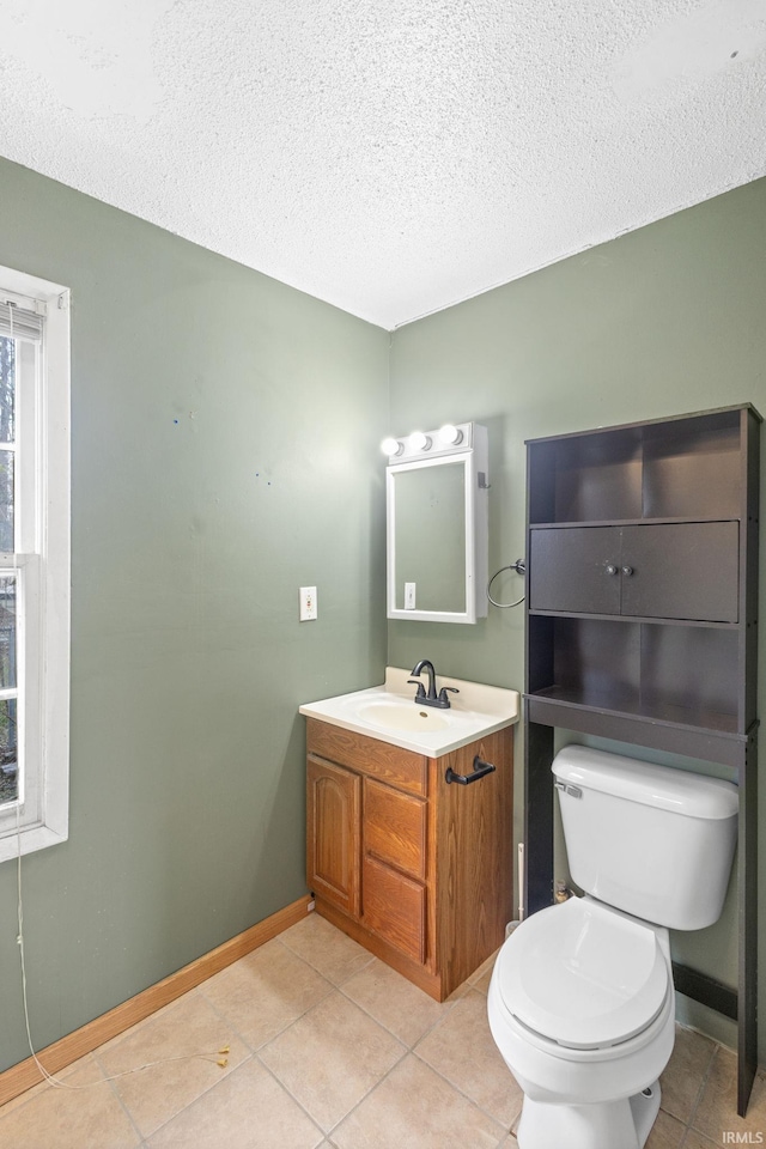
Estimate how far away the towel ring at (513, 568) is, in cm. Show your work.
Opposite edges: (516, 560), (515, 608)
Physical span ~ 17.3 cm
Span in the image = sqrt((516 - 515)**2 + (608 - 560)**2) = 48 px
Focal length ~ 540 px
Depth = focal length * physical span / span in the image = 540 * 17.3 / 48 = 194.6 cm
